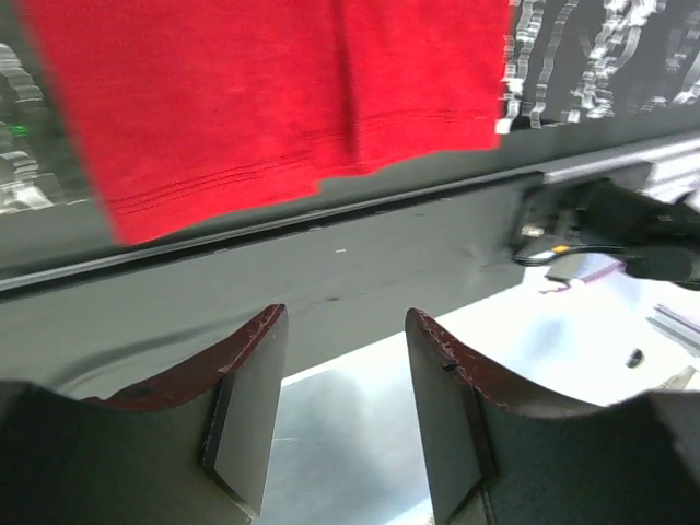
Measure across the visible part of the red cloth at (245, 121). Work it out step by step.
Real size ≈ 24.4 cm
Opposite edges: (68, 121), (494, 121)
Size in pixels = 494 - 68 = 426 px
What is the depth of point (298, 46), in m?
0.213
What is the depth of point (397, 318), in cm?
36.2
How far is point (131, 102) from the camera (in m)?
0.187
